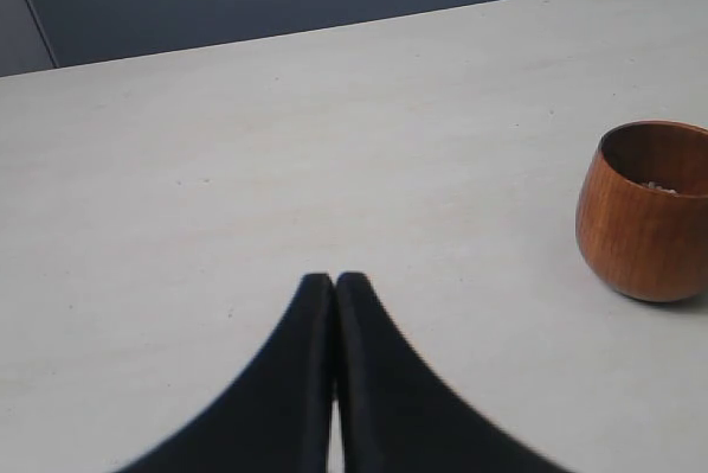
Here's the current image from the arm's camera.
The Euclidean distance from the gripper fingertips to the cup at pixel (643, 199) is 210 mm.
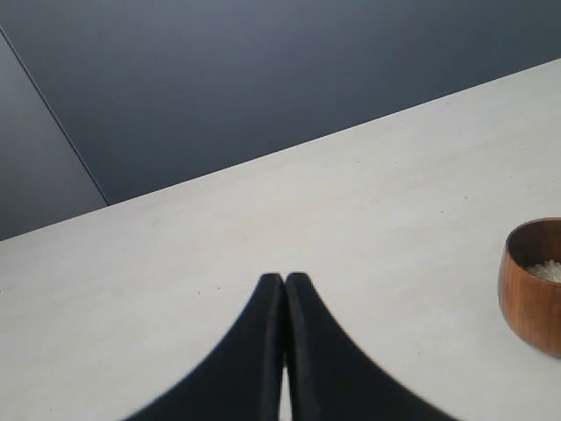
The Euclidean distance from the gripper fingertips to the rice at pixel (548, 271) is 280 mm.
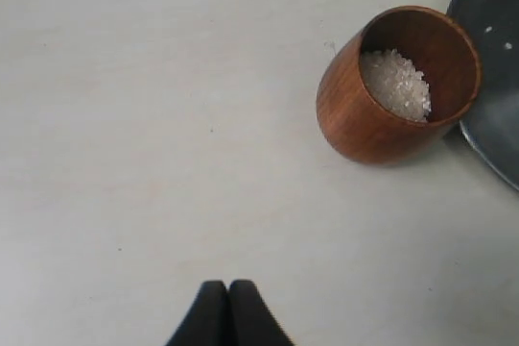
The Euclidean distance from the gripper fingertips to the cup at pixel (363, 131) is 164 mm.
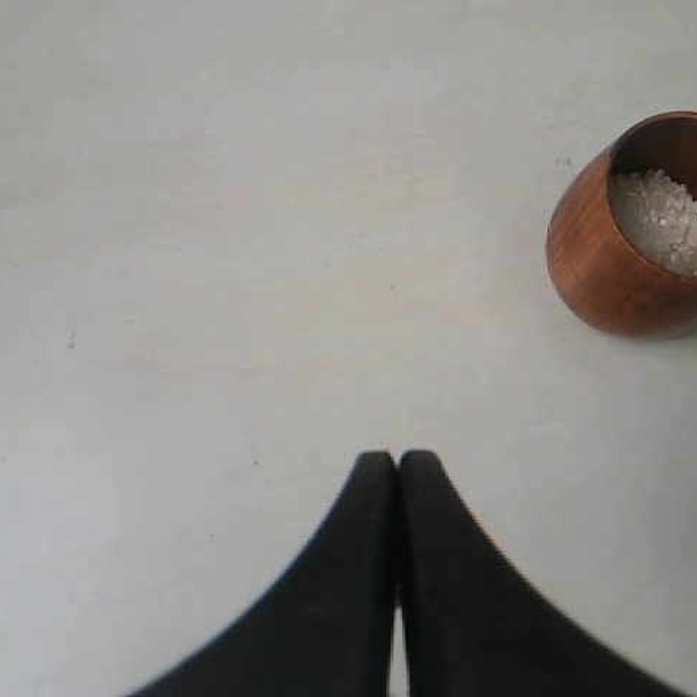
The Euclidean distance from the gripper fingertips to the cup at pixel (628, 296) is 166 mm.
